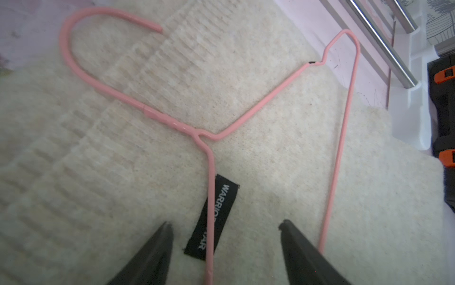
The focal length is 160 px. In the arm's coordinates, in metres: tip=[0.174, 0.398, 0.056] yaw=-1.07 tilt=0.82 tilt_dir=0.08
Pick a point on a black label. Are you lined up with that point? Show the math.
Black label: pixel (224, 197)
Spot straight below the gripper: (220, 227)
Gap right in the picture ≈ 0.001 m
Gap up in the picture ≈ 0.017 m
Picture right, in the arm's axes = (cos(yaw), sin(yaw)) = (cos(-1.07), sin(-1.07)) = (0.480, -0.877)
Picture up, in the arm's axes = (-sin(yaw), cos(yaw)) = (0.877, 0.480)
Move = gap right · picture right + gap up · picture up = 0.001 · (0.480, -0.877) + 0.017 · (0.877, 0.480) = (0.015, 0.007) m
New position = tip + move = (0.174, 0.398) + (0.015, 0.007) = (0.189, 0.405) m
Distance to move = √(0.015² + 0.007²) = 0.017 m
Lined up (within 0.02 m)? 0.017 < 0.02, so yes
